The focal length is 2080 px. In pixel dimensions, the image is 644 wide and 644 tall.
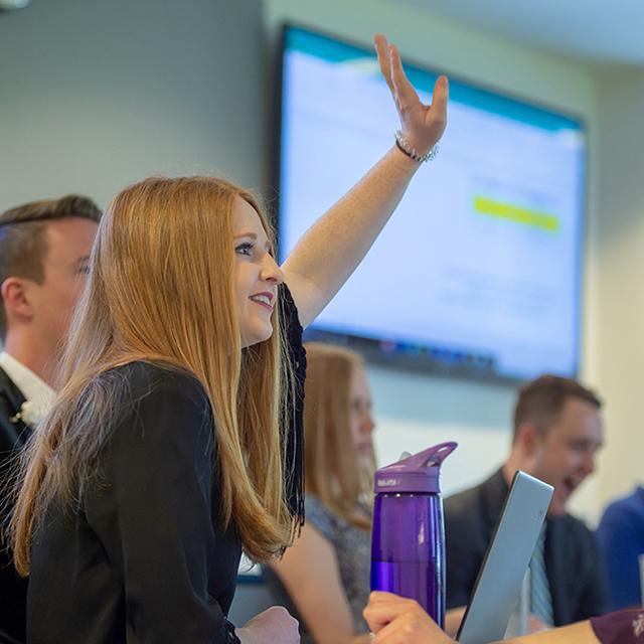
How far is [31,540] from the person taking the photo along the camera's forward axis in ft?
7.50

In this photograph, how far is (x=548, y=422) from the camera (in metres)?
5.51

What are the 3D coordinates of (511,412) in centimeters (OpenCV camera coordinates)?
(62, 29, 679)

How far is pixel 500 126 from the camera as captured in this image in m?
6.71

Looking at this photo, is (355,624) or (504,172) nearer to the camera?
(355,624)

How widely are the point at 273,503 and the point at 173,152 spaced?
308 cm

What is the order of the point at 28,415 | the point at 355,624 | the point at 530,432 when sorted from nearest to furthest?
the point at 28,415 < the point at 355,624 < the point at 530,432

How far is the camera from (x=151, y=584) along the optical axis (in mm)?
1949

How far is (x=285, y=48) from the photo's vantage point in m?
5.71

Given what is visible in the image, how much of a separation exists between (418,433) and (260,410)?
3834mm

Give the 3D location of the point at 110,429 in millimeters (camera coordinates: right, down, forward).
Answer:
(-210, 106, 2058)

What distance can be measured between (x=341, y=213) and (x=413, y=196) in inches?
129

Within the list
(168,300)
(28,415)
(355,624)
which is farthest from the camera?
(355,624)

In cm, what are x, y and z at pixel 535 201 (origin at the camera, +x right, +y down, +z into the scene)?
(71, -40, 693)

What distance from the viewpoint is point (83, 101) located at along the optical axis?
506cm

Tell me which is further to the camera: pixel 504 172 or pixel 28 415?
pixel 504 172

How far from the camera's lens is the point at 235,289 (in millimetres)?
2316

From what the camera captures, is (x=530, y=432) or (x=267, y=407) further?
(x=530, y=432)

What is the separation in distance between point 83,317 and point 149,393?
0.35 meters

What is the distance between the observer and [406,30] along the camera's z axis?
6372 millimetres

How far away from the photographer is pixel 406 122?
9.67 ft

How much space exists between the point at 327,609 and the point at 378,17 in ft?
8.34

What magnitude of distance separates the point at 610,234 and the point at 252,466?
16.6 ft
